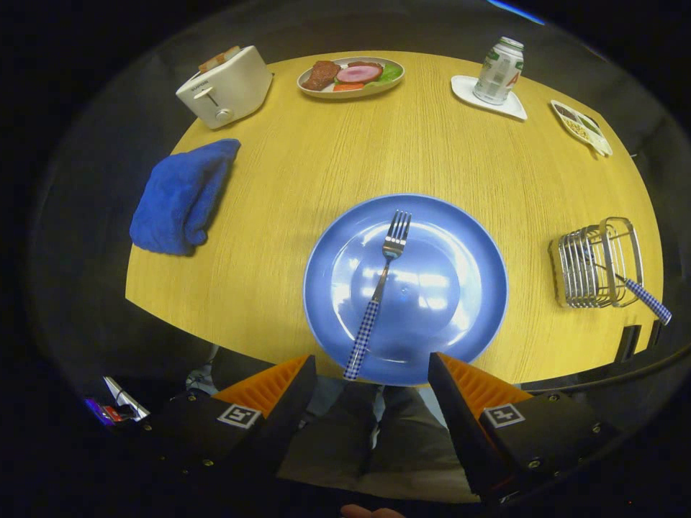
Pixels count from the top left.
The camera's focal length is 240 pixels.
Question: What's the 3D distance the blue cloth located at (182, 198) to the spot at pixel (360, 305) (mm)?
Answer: about 278 millimetres

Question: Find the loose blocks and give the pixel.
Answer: I don't see any loose blocks in this image.

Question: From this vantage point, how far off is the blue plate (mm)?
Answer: about 226 millimetres

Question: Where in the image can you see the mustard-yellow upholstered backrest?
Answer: I can't find the mustard-yellow upholstered backrest in this picture.

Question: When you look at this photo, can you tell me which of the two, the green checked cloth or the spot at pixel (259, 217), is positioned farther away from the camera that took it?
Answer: I'd need a view that shows the green checked cloth, and this one doesn't.

